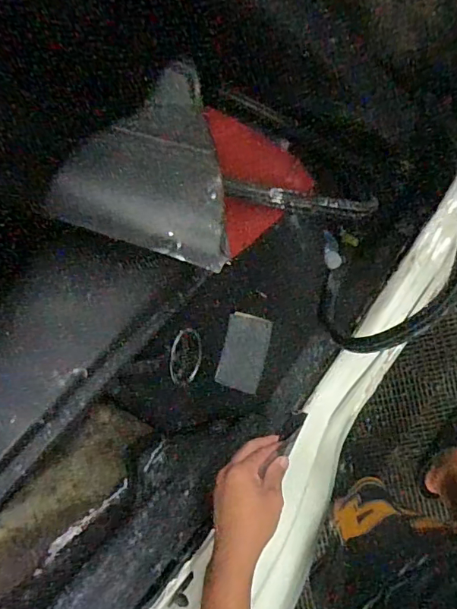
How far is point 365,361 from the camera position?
950 mm

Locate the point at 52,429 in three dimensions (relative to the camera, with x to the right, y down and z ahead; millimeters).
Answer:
(-192, 138, 543)

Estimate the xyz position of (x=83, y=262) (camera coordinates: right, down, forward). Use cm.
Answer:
(-17.1, -4.7, 61.4)

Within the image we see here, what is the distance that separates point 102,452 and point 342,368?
0.473 meters

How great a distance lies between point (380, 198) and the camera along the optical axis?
3.071ft

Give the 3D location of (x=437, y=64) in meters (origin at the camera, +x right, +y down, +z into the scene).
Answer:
(0.335, -0.378, 0.809)

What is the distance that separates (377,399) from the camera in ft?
4.023

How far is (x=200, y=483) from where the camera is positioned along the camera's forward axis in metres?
0.629

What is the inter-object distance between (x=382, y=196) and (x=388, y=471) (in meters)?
0.689

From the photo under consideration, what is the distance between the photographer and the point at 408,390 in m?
1.231

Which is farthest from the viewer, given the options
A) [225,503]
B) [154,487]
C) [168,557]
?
[154,487]

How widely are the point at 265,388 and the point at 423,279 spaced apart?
0.398 metres

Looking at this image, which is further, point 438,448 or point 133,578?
point 438,448

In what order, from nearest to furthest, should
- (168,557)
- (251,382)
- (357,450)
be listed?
(168,557)
(251,382)
(357,450)

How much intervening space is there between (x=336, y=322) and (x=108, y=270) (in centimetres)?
45.2

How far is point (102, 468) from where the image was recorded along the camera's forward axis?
63.9 cm

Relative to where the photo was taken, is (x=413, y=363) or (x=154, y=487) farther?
(x=413, y=363)

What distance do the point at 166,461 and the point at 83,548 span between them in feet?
0.604

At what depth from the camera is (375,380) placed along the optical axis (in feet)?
3.234

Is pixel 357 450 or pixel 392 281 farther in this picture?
pixel 357 450

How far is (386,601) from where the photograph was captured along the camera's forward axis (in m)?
0.439

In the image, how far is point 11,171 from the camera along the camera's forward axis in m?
0.564

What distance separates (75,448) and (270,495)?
0.283m
